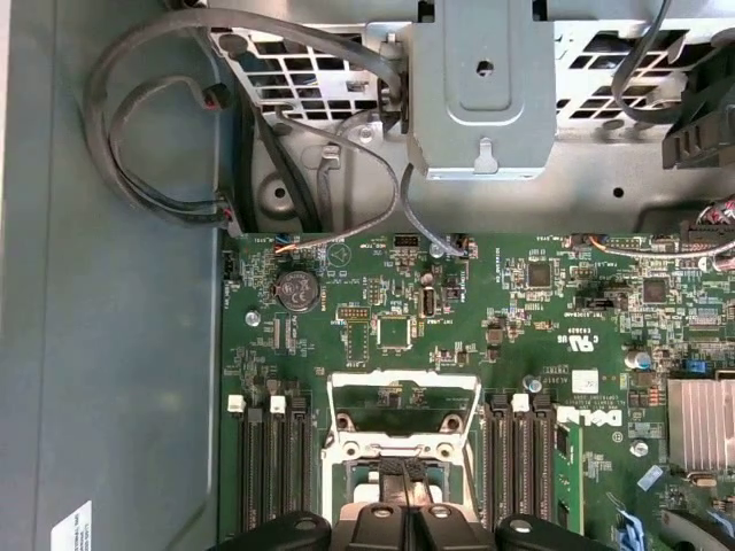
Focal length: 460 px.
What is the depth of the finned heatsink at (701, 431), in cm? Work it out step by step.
Actual size ≈ 4.3 cm
Endpoints: (701, 379), (701, 471)
Size in pixels = 471 - 379 = 92 px
Depth = focal length · actual size / size in pixels = 460 · 4.3 / 92 = 21.5 cm
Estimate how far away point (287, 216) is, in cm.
25.1
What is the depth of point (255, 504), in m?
0.227
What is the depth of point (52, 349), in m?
0.118
